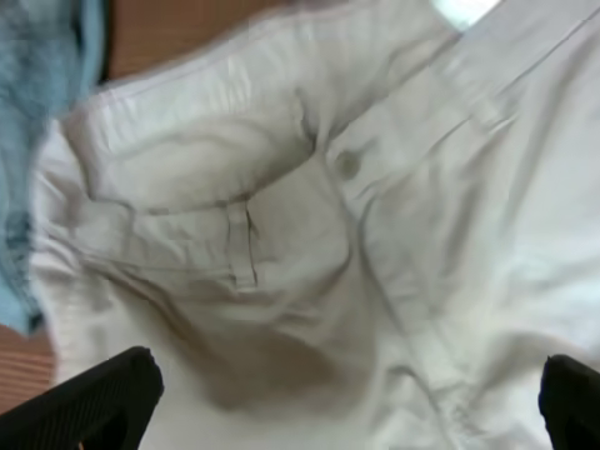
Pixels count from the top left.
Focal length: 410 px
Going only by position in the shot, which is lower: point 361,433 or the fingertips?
point 361,433
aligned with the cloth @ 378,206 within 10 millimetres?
no
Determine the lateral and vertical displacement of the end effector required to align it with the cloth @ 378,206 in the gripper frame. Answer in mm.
right: 18 and down: 30
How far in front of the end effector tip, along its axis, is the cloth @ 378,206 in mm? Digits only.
164
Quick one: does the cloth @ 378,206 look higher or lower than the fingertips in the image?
higher
